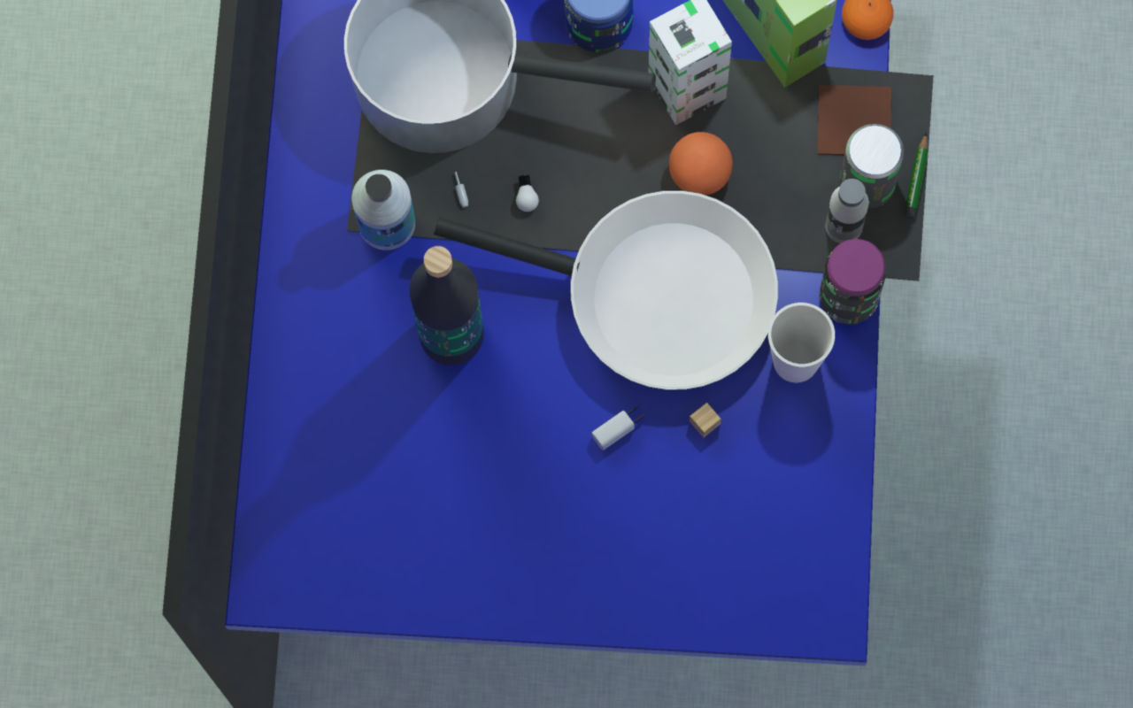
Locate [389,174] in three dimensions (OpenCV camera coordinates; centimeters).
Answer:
(-20.3, -20.6, 365.6)

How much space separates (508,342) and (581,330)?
9.8 cm

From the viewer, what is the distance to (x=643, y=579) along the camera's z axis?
3639mm

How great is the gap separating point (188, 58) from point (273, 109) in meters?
0.960

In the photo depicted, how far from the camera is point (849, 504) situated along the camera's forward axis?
3.658m

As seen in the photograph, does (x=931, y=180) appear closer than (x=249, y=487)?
No

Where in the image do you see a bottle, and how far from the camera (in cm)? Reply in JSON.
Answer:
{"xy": [383, 210], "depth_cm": 363.7}

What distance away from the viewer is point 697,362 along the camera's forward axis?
3698 mm

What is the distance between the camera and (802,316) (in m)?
3.633

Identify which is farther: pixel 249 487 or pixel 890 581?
pixel 890 581

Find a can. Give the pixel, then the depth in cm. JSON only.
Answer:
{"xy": [874, 161], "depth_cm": 363.5}

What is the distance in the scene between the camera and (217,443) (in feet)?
12.308

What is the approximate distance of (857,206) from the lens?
142.86 inches

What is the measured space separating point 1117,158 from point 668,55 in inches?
49.56

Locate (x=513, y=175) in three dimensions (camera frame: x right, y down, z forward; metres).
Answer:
(-0.062, -0.211, 3.765)

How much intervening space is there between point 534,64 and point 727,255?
320 mm

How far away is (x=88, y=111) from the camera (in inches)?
185.03

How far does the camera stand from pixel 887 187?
3.680 m
